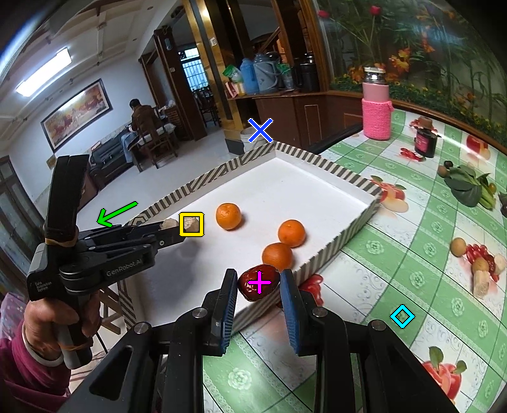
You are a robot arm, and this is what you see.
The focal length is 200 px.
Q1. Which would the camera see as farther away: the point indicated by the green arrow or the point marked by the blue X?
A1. the point indicated by the green arrow

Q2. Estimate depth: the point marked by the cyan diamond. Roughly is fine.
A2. 13cm

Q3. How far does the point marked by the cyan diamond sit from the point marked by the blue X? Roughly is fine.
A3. 198cm

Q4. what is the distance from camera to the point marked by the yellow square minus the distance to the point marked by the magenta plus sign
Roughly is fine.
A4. 14cm

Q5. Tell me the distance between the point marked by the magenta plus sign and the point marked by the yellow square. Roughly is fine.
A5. 17cm

